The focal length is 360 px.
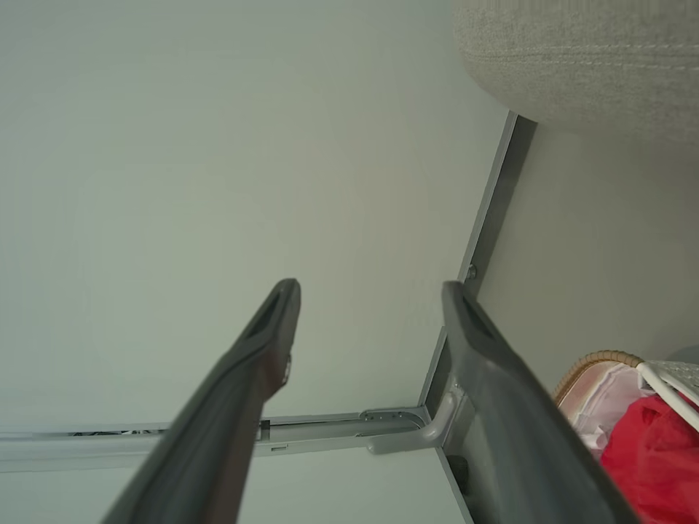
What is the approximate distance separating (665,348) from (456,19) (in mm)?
455

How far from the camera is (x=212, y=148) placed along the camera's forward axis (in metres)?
0.58

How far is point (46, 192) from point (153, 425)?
0.56m

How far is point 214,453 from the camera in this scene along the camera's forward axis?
6.3cm

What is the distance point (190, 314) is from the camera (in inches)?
28.04

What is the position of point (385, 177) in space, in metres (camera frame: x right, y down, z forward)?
(0.067, -0.154, 0.651)

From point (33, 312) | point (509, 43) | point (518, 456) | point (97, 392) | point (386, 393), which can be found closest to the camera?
point (518, 456)

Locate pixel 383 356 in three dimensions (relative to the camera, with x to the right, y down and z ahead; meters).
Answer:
(0.082, 0.229, 0.854)

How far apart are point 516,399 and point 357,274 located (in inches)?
26.36

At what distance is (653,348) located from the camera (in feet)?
1.43

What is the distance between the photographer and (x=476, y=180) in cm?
67.9

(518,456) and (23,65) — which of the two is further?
(23,65)

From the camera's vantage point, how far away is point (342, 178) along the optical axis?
2.098 ft

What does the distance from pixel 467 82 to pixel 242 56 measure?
0.37 meters

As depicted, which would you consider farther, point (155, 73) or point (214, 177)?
point (214, 177)

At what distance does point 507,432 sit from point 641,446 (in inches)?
13.87

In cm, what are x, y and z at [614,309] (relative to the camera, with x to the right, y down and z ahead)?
(38.1, 6.9, 49.4)

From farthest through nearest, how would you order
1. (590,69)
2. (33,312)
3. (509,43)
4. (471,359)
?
1. (33,312)
2. (509,43)
3. (590,69)
4. (471,359)

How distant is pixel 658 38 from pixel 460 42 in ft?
0.67

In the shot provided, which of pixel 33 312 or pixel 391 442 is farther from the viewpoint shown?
pixel 391 442

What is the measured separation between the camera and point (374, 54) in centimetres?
55.5

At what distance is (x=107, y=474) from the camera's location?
67.4cm

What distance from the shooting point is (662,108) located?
0.16 metres
